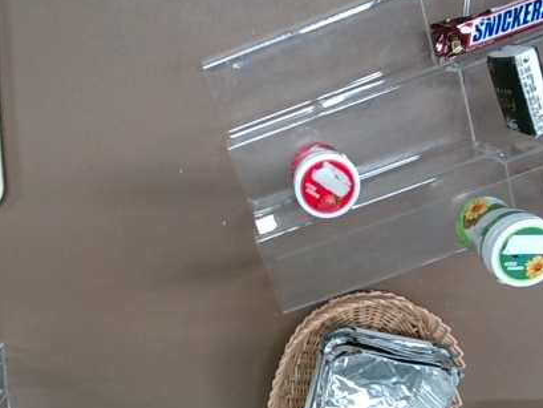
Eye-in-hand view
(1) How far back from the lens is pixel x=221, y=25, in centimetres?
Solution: around 55.0 centimetres
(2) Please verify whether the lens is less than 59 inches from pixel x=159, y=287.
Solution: yes
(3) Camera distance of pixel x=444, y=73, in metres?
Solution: around 0.559 metres
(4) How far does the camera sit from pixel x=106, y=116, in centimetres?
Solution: around 57.1 centimetres
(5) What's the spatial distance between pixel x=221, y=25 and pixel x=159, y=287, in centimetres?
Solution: around 29.8 centimetres
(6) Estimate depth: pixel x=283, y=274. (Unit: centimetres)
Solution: around 52.3 centimetres
